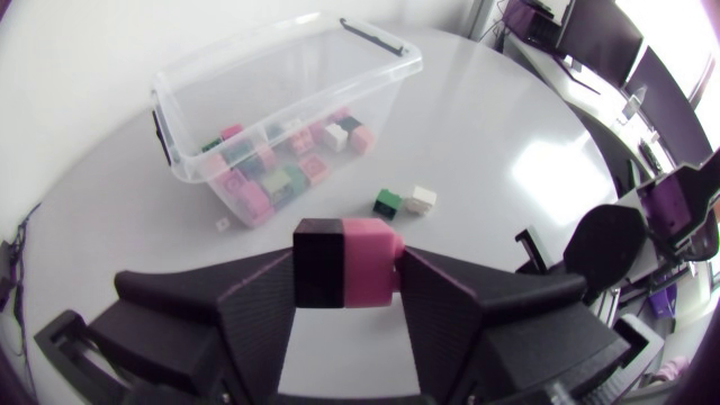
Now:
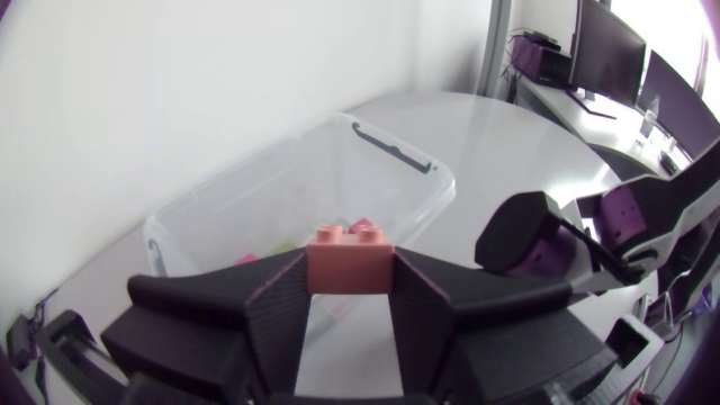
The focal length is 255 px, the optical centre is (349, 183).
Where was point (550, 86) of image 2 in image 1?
[538, 47]
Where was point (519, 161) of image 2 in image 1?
[493, 93]
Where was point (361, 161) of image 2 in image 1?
[345, 50]
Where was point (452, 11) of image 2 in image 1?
out of view
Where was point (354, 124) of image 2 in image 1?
[342, 19]
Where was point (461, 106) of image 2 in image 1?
[446, 44]
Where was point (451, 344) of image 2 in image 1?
on the gripper
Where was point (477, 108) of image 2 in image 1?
[461, 48]
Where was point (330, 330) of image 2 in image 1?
[303, 197]
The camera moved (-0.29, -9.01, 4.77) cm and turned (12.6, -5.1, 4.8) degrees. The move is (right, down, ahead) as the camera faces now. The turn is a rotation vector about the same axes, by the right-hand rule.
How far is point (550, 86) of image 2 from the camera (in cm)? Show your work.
Match in image 1: (538, 47)
Lens distortion: too large to triangulate
Depth by eye ≈ 92.9 cm
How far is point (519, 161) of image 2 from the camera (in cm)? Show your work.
Match in image 1: (493, 93)
Lens distortion: too large to triangulate
Depth by eye ≈ 52.0 cm
